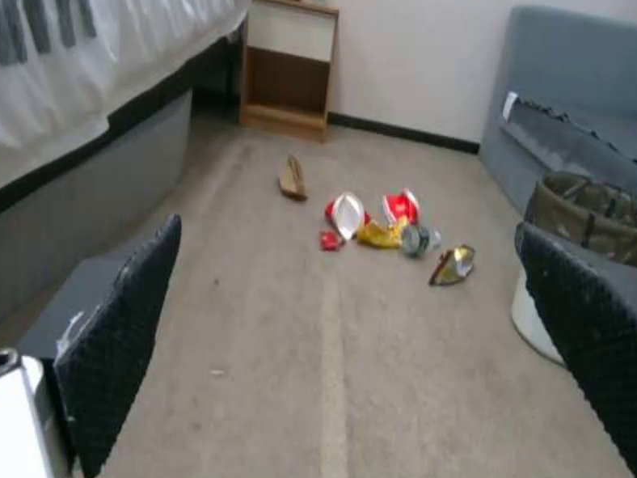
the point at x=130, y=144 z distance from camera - 36 inches.
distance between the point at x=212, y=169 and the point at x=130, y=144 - 16 inches.
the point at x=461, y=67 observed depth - 77 inches.
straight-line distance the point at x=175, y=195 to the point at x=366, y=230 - 22 inches.
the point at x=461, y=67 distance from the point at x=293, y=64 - 32 inches.
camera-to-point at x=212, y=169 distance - 52 inches.
